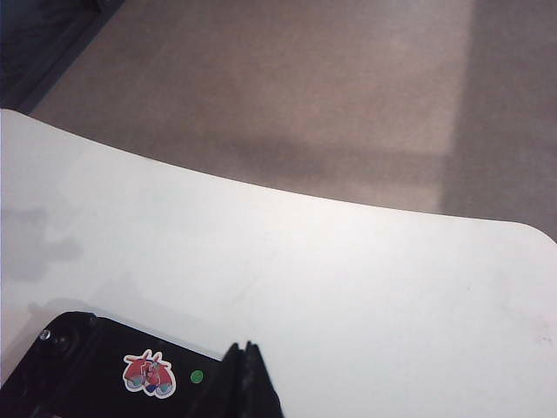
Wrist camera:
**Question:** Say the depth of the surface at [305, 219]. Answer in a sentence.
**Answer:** From the lens, the surface at [305, 219] is about 42.0 cm away.

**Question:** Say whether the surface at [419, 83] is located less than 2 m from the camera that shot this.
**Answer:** yes

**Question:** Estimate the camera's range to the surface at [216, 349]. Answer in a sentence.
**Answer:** The surface at [216, 349] lies at roughly 35.8 cm from the camera.

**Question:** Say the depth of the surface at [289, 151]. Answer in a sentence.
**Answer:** Along the camera's viewing axis, the surface at [289, 151] is 133.8 cm out.

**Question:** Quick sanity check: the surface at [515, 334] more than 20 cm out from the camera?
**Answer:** yes

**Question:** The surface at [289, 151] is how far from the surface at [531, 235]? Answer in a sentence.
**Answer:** The estimated distance from the surface at [289, 151] to the surface at [531, 235] is 99.0 cm.

